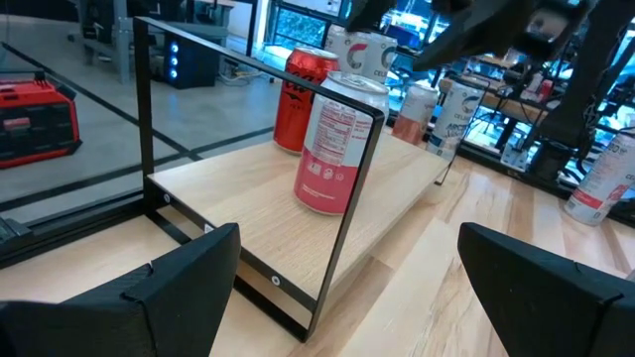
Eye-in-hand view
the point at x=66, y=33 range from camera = 3.15 m
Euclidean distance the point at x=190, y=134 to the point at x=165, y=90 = 0.93 m
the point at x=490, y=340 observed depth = 0.29 m
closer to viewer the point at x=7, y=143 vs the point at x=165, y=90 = the point at x=7, y=143
